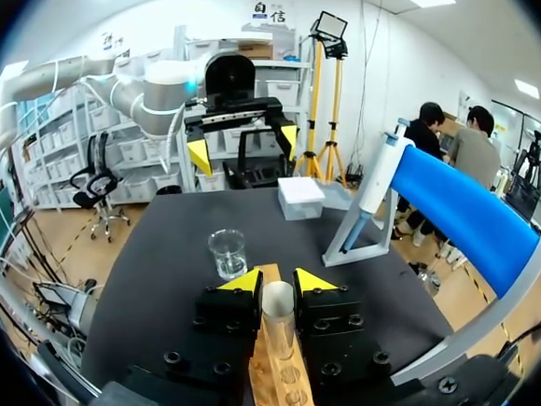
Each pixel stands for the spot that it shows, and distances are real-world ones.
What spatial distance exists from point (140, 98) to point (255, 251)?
1.432ft

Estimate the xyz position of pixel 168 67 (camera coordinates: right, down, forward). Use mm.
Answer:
(-200, -257, 274)

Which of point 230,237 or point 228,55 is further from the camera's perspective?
point 230,237

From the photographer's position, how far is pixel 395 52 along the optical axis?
5.510 feet

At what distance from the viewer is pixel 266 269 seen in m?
0.273

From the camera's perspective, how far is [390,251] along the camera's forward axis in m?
0.398

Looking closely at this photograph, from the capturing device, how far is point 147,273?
0.343m

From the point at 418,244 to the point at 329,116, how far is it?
1.698m

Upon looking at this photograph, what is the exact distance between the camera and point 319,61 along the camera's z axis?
1286 mm

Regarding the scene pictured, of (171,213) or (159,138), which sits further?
(171,213)

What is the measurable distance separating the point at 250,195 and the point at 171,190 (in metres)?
1.451

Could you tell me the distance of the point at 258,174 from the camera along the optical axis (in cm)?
150.0

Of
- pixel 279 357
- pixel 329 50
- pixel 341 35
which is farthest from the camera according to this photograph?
pixel 329 50

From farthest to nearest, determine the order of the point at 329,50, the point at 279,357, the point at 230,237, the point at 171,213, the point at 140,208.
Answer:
1. the point at 140,208
2. the point at 329,50
3. the point at 171,213
4. the point at 230,237
5. the point at 279,357

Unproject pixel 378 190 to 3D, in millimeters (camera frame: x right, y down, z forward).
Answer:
(148, -16, 242)

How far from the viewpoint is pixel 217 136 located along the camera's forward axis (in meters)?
1.673

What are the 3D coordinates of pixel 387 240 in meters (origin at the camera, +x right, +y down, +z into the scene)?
(0.259, 0.084, 0.377)

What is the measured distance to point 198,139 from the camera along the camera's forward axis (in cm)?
19.3

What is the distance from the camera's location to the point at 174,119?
328 mm

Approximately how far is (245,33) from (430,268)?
242.7 cm

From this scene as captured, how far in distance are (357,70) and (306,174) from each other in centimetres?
151.1

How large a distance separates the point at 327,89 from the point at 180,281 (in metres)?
2.307

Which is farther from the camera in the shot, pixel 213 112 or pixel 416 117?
pixel 416 117
